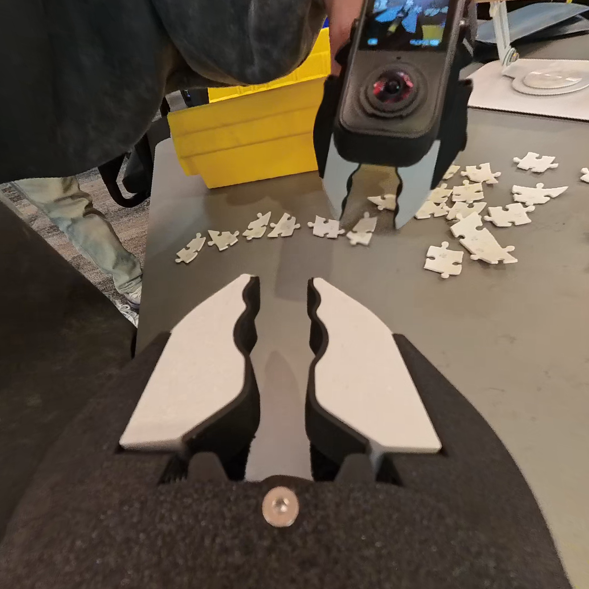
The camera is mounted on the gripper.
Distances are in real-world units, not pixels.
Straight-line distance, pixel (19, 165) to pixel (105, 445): 0.301 m.
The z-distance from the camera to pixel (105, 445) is 0.059 m.
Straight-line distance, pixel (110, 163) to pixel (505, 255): 1.122 m.
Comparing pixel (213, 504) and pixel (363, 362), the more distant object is pixel (363, 362).
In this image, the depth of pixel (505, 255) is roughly 0.242 m.
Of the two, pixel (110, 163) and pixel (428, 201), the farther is pixel (110, 163).
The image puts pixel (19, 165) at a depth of 0.242 m.
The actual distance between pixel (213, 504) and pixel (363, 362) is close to 0.051 m.
